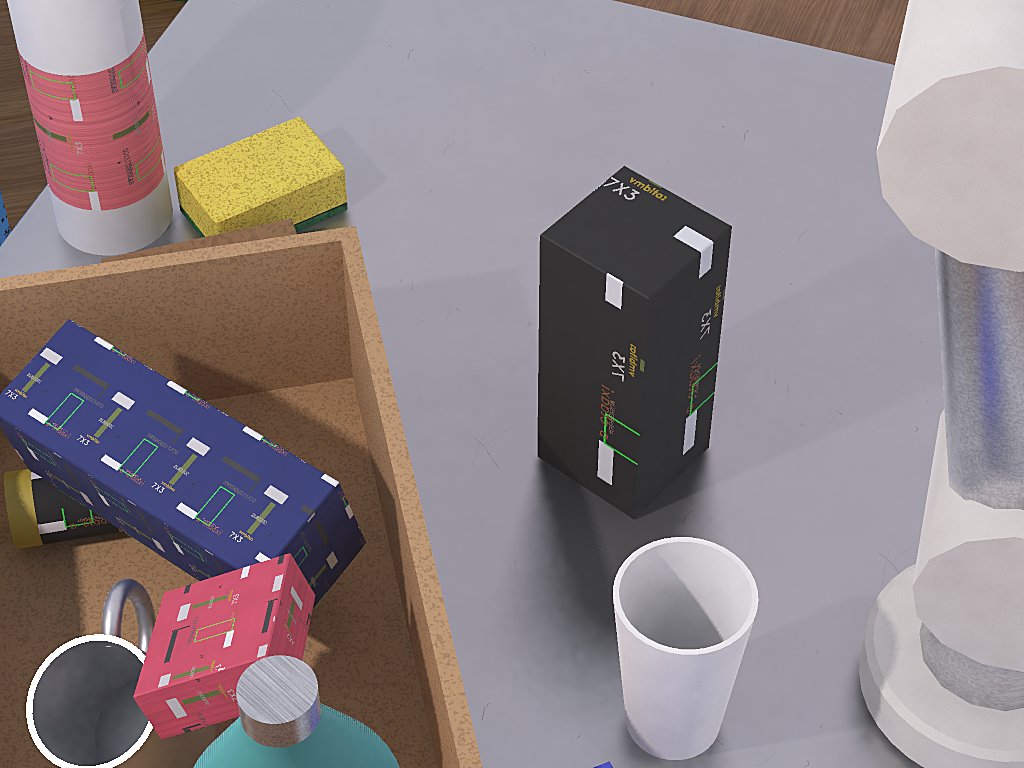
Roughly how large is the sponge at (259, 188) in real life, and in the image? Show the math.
True size ≈ 10.5 cm
Edges: (187, 218), (336, 158)
Size in pixels = √((336 − 187)² + (218 − 158)²) = 161 px
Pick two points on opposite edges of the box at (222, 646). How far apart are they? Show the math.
True size ≈ 8.4 cm
Edges: (140, 673), (309, 620)
Size in pixels = √((309 − 140)² + (673 − 620)²) = 177 px
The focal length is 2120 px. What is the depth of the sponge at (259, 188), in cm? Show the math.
Depth = focal length × true size ÷ size in pixels = 2120 × 10.5 ÷ 161 = 138.3 cm
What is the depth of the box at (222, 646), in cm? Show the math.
Depth = focal length × true size ÷ size in pixels = 2120 × 8.4 ÷ 177 = 100.6 cm
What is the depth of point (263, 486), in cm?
108.3
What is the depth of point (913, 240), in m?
1.379
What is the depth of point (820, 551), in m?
1.209
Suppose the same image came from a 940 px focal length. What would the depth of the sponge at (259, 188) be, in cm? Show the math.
Depth = focal length × true size ÷ size in pixels = 940 × 10.5 ÷ 161 = 61.3 cm
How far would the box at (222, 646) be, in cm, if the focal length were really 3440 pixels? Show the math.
Depth = focal length × true size ÷ size in pixels = 3440 × 8.4 ÷ 177 = 163.3 cm
